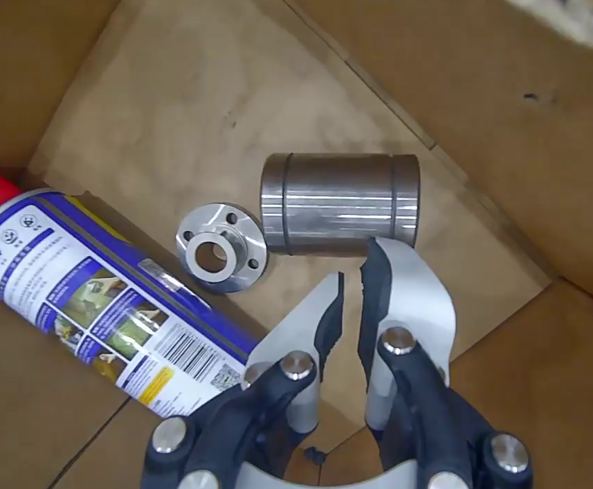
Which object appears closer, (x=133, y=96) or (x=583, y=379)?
(x=583, y=379)

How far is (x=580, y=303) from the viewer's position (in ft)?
0.497

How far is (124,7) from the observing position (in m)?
0.191

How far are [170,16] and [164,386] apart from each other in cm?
19.4

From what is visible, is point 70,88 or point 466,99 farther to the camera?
point 70,88

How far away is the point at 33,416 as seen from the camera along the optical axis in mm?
154

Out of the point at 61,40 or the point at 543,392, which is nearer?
the point at 543,392

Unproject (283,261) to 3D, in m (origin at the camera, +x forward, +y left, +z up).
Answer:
(0.209, 0.009, -0.011)

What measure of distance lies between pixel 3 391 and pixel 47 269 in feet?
0.194

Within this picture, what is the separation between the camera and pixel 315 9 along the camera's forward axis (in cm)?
16.1

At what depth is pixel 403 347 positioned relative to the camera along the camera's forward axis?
0.075 meters

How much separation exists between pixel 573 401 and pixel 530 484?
10.4 cm

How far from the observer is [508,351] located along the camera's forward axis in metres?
0.171

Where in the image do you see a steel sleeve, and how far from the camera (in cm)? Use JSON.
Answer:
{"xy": [340, 203], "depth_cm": 13.9}

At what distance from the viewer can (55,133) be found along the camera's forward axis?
217 millimetres

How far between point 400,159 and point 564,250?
0.090 m

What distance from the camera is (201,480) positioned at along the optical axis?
5.6cm

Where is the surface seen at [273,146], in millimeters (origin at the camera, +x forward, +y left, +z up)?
(195, 14, 55)
